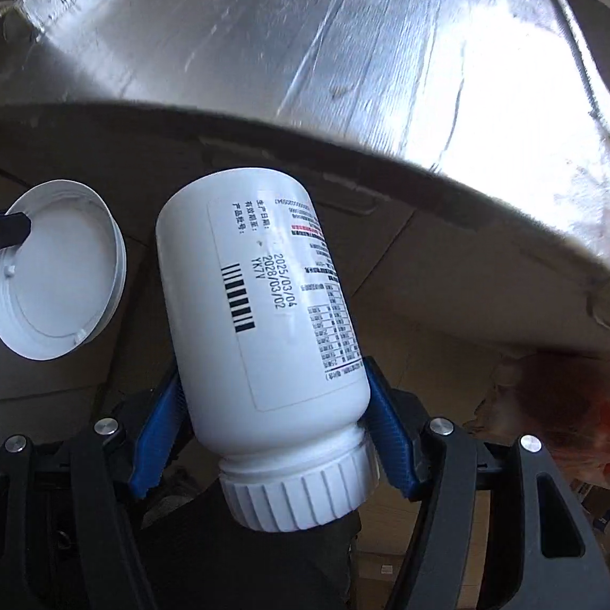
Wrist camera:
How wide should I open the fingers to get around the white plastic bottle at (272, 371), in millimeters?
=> 50 millimeters
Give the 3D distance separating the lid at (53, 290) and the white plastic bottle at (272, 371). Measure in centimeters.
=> 12.9 centimeters
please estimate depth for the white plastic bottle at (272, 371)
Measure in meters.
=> 0.077 meters
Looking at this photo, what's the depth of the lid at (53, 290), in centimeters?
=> 14.1 centimeters
